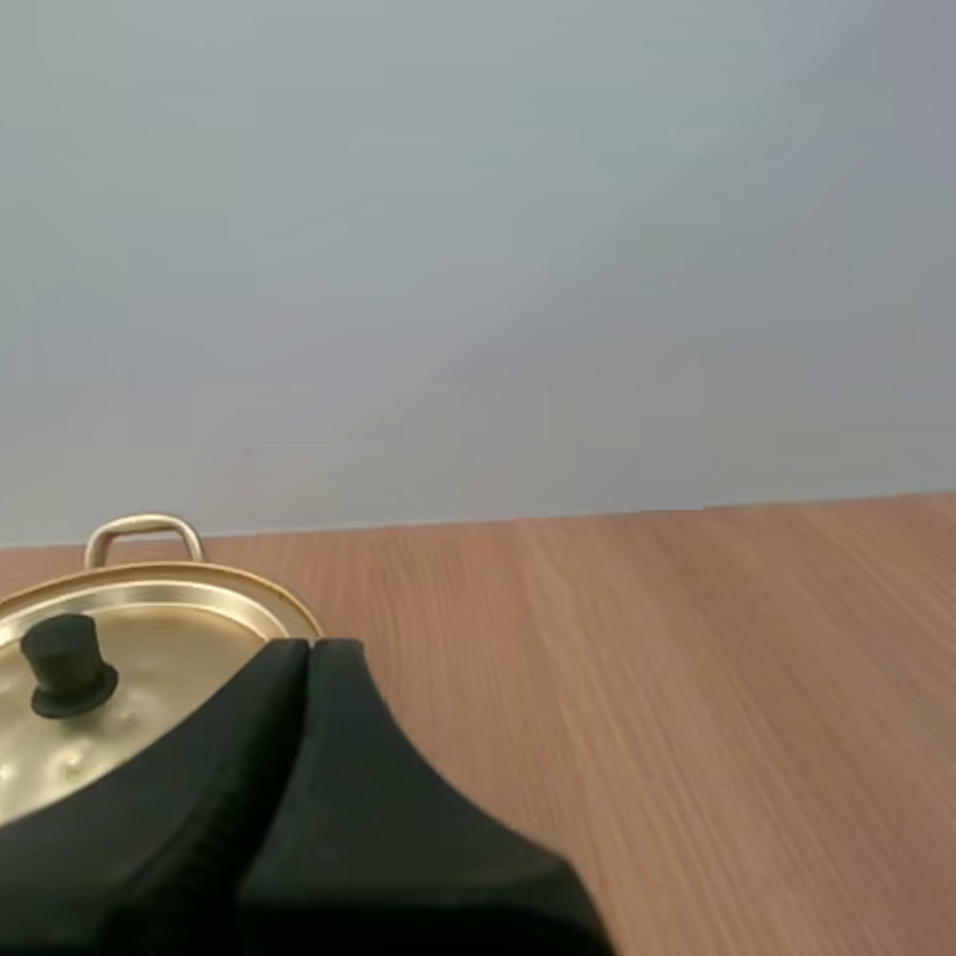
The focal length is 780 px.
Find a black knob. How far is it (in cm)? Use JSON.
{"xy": [76, 682], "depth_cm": 24.2}
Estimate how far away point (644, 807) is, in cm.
29.0
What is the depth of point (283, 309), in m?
0.45
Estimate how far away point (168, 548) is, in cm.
50.3
